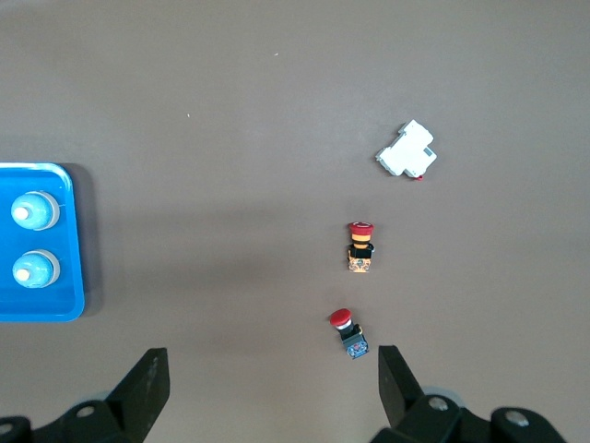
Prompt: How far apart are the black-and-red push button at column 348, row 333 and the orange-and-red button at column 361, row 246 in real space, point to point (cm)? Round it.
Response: Approximately 15 centimetres.

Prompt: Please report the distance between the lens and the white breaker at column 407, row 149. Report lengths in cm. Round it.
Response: It's about 54 centimetres away.

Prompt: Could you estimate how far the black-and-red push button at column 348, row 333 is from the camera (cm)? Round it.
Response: About 59 centimetres.

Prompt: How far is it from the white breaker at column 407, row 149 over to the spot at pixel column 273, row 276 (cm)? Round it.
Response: It's about 30 centimetres.

